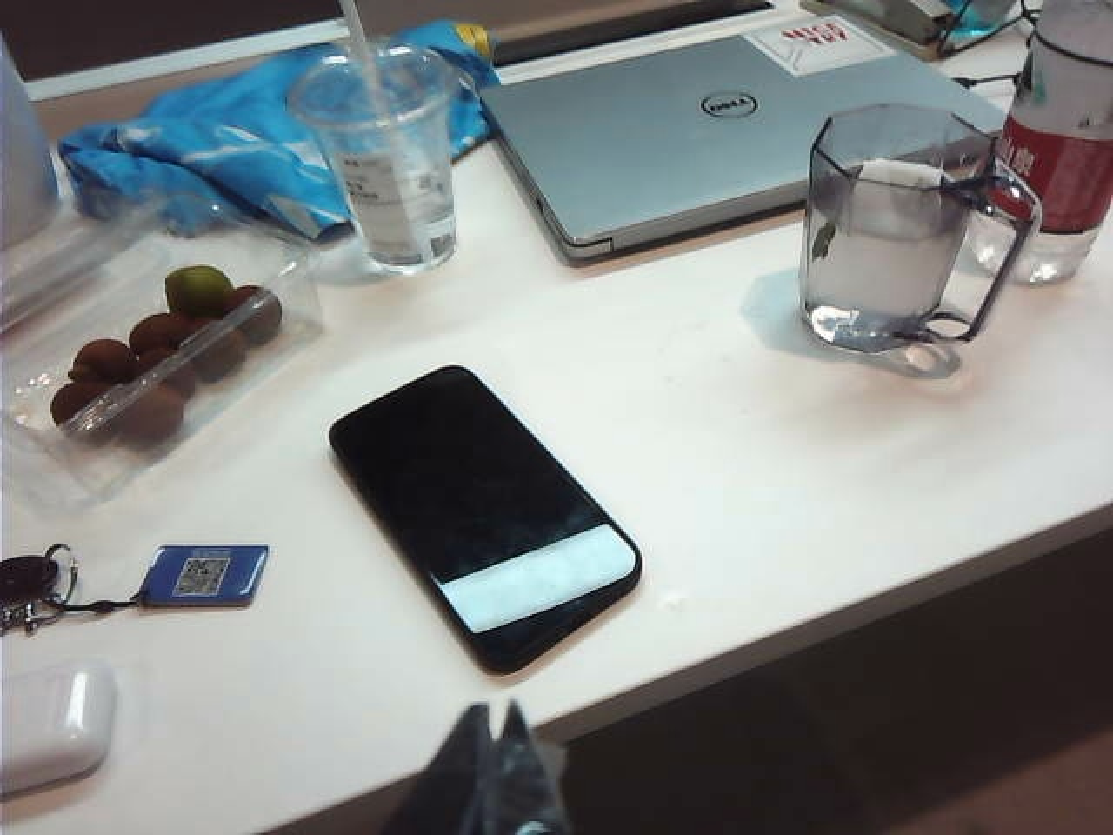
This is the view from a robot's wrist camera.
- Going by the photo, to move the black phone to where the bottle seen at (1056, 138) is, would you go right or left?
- right
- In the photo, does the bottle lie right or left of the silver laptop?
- right
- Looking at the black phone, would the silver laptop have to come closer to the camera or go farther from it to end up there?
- closer
